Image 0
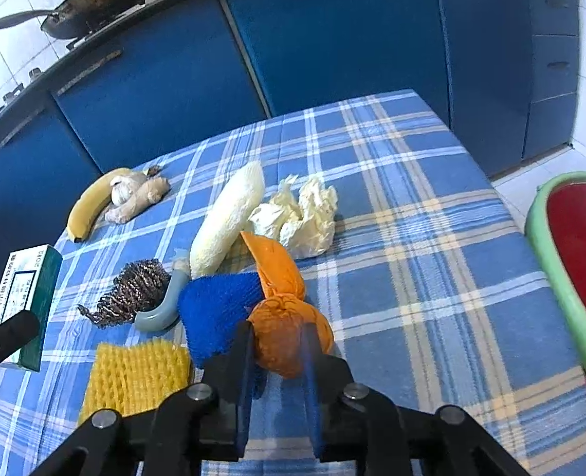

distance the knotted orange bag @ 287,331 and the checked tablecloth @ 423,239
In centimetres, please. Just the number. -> 12.7
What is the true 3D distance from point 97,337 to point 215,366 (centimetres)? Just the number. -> 20.7
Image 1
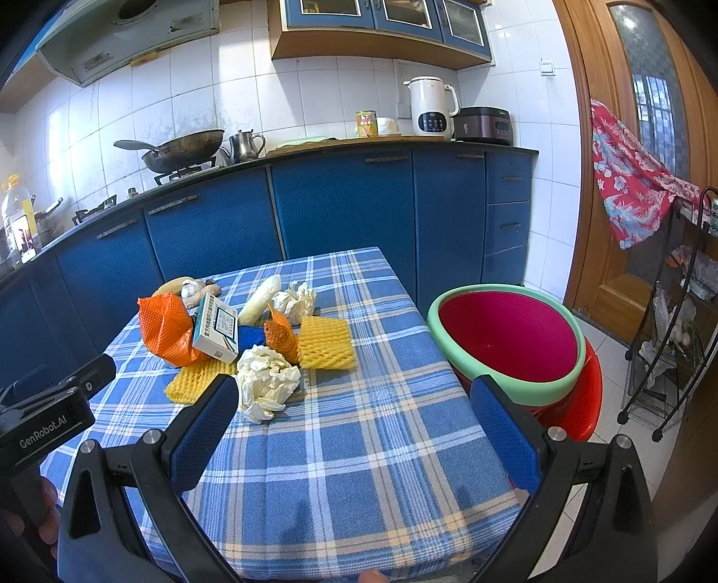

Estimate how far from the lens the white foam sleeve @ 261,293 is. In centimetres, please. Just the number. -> 35.1
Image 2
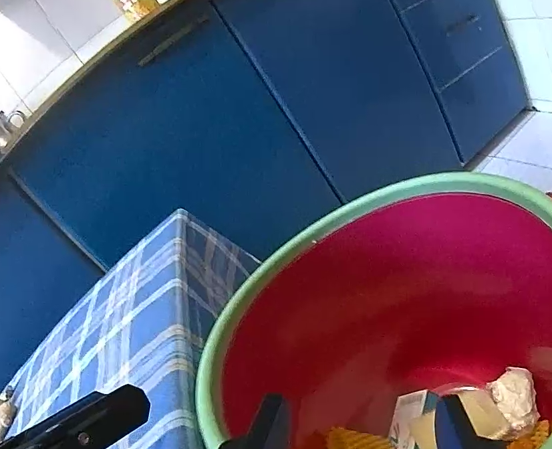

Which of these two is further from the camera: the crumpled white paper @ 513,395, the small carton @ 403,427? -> small carton
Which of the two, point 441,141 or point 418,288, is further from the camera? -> point 441,141
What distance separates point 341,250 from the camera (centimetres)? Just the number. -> 32.0
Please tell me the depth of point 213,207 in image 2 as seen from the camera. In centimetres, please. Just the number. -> 79.8
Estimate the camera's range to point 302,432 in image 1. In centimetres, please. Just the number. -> 21.3
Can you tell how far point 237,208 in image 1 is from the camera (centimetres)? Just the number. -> 68.0
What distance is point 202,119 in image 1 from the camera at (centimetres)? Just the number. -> 87.3
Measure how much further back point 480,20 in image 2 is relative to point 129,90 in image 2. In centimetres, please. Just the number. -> 29.2
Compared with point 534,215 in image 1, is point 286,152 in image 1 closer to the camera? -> yes
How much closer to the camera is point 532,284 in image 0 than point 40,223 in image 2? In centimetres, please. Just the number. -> 50.7
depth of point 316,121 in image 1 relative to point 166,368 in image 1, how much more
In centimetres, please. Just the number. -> 78.9
